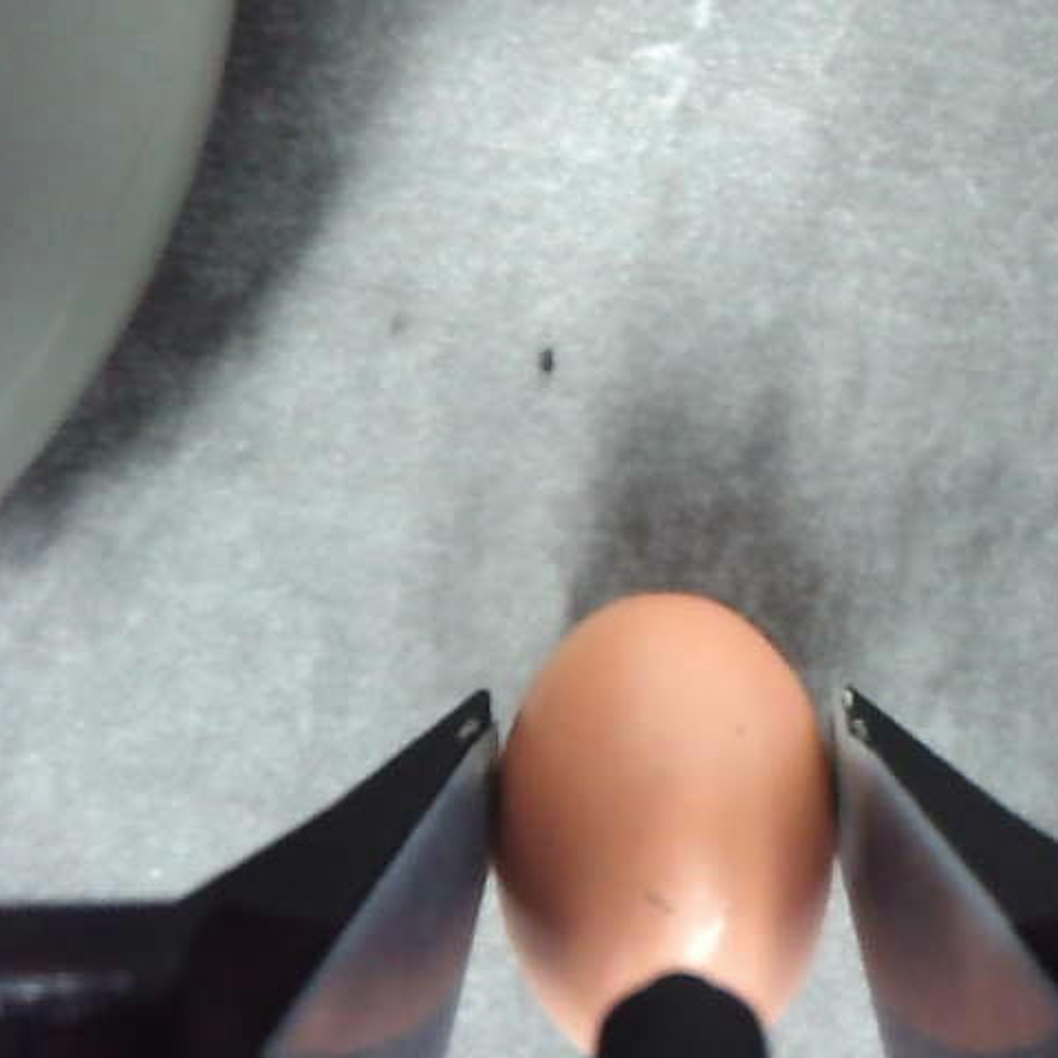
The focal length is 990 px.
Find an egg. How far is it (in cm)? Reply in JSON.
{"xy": [664, 803], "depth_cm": 10.4}
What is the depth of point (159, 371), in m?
0.158
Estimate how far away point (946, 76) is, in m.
0.144
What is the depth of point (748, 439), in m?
0.147
